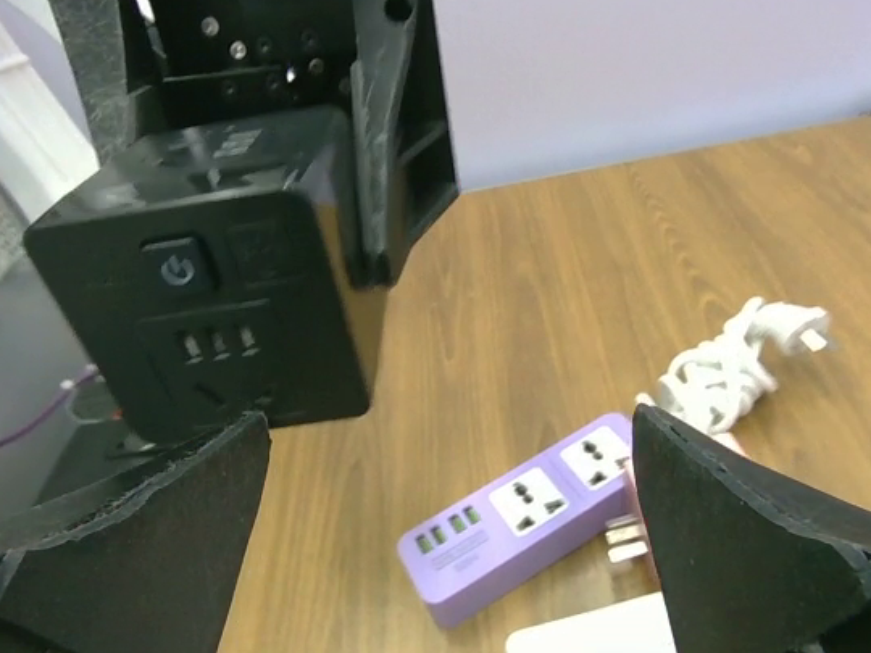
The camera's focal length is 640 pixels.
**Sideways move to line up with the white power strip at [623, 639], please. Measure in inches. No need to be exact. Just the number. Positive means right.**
3

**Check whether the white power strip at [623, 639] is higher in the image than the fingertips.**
no

